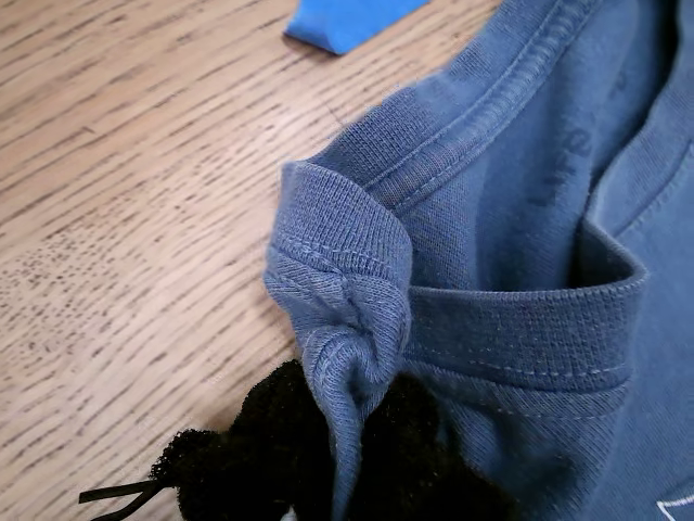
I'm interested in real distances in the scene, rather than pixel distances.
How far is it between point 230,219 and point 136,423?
51 mm

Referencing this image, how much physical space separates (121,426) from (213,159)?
66mm

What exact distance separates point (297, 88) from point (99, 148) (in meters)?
0.052

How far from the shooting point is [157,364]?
8.7cm

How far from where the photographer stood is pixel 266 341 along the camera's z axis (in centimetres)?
9.1

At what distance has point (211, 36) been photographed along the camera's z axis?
101 mm

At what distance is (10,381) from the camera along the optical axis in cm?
8.2

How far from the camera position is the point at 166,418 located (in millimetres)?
86

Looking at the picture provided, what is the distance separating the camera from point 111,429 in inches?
3.29

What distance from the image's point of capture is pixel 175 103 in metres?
0.097

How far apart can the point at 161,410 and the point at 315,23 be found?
104 millimetres

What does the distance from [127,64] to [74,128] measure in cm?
2.1

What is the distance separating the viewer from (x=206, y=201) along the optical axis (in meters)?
0.094

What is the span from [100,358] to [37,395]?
15 millimetres

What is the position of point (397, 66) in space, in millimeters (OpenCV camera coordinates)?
(14, -54, 107)

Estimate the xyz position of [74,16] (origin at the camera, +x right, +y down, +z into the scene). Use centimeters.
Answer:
(-7.2, -6.3, 9.8)

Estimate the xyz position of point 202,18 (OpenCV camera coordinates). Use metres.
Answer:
(-0.039, -0.064, 0.102)

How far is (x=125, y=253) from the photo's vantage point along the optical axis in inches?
3.52
